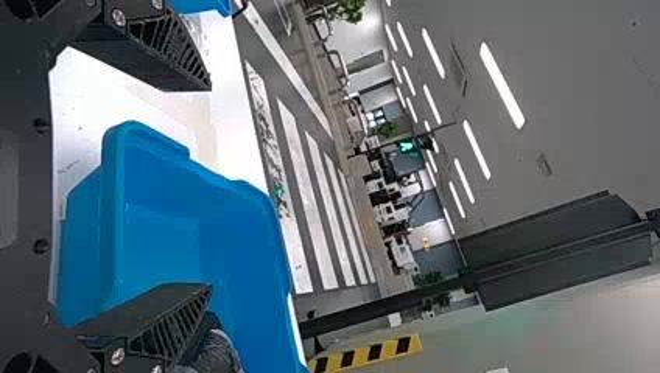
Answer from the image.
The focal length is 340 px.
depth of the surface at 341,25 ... 26.3 feet
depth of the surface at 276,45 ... 16.1 feet
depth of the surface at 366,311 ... 5.1 feet
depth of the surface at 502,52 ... 13.5 feet
